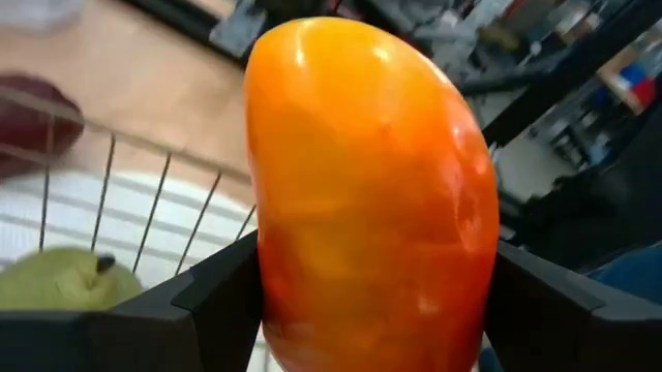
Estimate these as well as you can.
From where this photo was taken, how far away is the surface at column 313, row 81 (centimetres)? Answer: 6.8
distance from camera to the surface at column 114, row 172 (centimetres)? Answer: 29.4
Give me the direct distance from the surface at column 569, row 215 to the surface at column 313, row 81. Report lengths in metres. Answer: 0.721
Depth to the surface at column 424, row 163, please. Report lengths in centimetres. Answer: 6.8
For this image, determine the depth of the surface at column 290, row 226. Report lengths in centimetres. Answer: 7.4
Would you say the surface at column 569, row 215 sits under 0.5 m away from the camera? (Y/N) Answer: N
